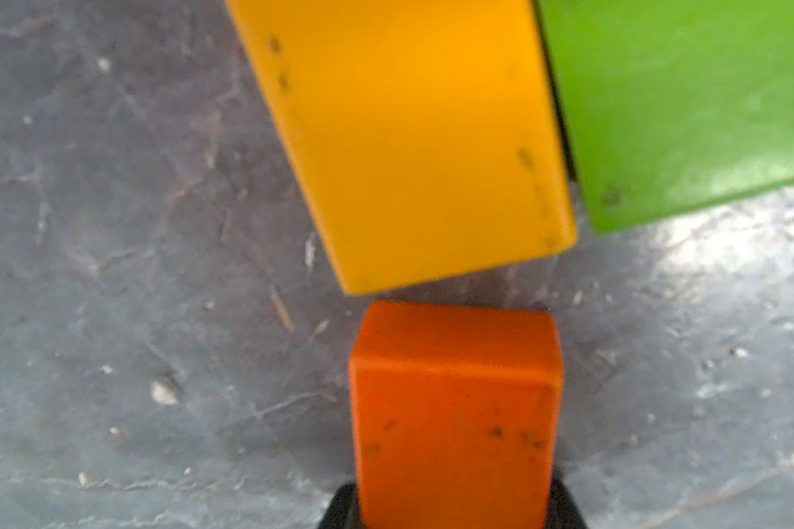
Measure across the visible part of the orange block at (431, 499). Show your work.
Real span ≈ 2.9 cm
Edge pixels: (359, 499), (547, 499)
Span in pixels = 547 − 359 = 188 px
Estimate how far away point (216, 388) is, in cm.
9.1
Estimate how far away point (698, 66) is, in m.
0.048
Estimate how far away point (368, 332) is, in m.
0.075
